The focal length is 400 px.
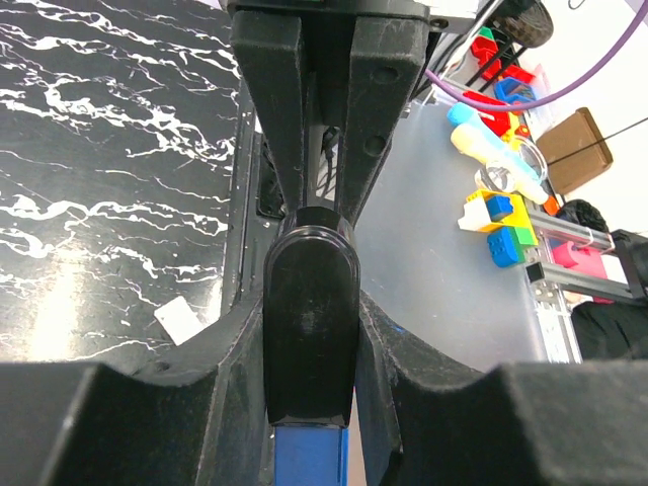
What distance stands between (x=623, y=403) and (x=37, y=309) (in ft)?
1.410

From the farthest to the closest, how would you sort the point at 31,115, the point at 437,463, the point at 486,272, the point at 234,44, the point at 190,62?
the point at 486,272 > the point at 190,62 > the point at 31,115 > the point at 234,44 > the point at 437,463

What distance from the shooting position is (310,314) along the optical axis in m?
0.111

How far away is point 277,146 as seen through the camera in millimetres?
156

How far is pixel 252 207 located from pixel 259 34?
0.389 metres

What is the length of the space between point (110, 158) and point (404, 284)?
1.318 ft

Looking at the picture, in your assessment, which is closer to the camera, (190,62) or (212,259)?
(212,259)

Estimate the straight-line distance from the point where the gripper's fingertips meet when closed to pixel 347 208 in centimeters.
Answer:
4.5

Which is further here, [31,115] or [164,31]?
[164,31]

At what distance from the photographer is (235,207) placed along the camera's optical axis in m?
0.489

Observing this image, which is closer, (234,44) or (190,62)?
(234,44)

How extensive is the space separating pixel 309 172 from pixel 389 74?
0.057 meters

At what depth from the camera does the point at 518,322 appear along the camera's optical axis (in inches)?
24.82

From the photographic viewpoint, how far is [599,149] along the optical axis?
2.065 meters

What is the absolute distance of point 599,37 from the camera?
7.059ft

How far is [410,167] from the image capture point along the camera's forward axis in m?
0.661

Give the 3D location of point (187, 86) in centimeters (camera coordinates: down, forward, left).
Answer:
(-21.4, 53.0, 17.3)

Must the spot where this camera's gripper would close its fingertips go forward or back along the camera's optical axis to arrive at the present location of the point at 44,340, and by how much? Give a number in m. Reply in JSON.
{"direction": "forward", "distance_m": 0.199}

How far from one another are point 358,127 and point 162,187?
1.207 feet

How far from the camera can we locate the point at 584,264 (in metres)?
0.768

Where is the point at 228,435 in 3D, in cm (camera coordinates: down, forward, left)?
(3.9, 8.1, 1.8)

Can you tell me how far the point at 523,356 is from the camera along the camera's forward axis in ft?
1.983

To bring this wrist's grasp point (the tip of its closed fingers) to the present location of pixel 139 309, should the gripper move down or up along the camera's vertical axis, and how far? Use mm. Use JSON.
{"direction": "down", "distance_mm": 45}

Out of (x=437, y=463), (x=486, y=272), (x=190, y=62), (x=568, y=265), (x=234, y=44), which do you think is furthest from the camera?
(x=568, y=265)

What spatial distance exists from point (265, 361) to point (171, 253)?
0.345m

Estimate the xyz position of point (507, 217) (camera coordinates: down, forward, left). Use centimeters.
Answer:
(-5.0, 67.5, -32.7)

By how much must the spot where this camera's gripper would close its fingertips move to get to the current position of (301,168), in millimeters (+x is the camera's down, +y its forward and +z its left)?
(-50, 13, 4)
